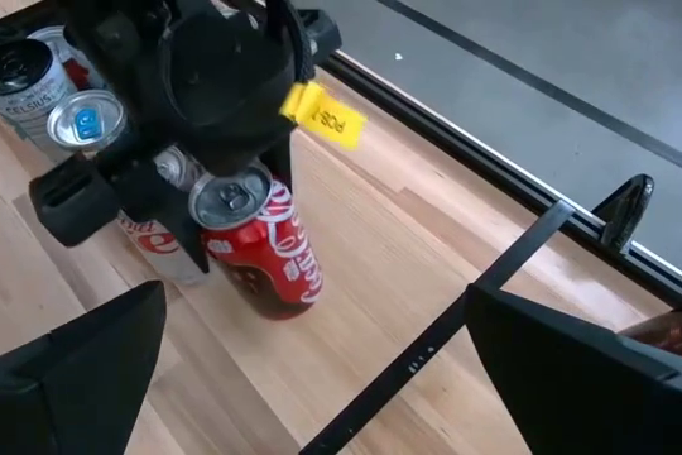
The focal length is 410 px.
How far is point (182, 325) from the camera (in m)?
0.386
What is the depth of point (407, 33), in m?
1.885
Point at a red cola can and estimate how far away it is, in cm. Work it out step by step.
Pixel: (244, 212)
Edges: (218, 259), (300, 222)
Size in pixels = √((300 − 218)² + (259 − 222)²) = 90 px
Actual size ≈ 5.6 cm
Depth = focal length × actual size ÷ size in pixels = 410 × 5.6 ÷ 90 = 25.5 cm
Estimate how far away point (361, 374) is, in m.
0.316
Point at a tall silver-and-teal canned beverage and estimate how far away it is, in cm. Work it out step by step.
Pixel: (19, 76)
Edges: (7, 122), (65, 72)
Size in pixels = √((65 − 7)² + (122 − 72)²) = 77 px
Actual size ≈ 5.1 cm
Depth = focal length × actual size ÷ size in pixels = 410 × 5.1 ÷ 77 = 27.2 cm
